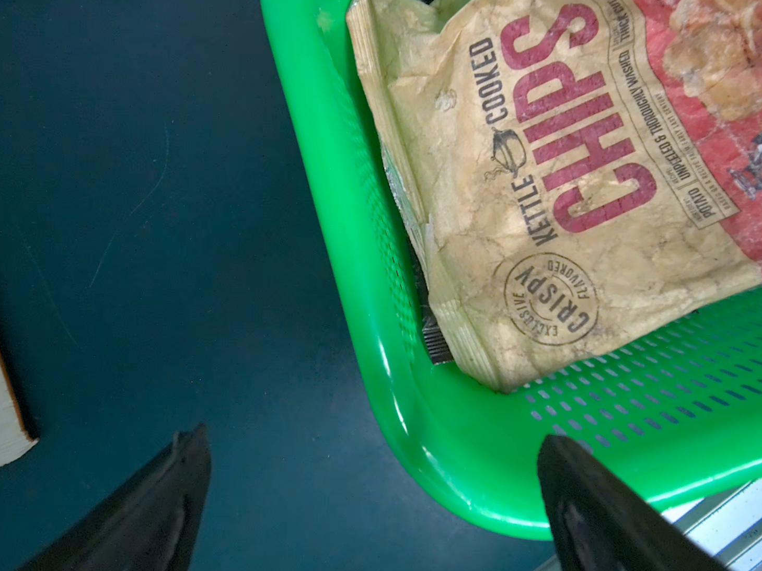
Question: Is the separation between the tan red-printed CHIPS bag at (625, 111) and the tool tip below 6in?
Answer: no

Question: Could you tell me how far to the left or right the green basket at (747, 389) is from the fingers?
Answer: 15.1cm right

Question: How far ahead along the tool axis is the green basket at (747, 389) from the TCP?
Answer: roughly 4.2cm

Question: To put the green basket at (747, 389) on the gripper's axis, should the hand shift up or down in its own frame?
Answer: down

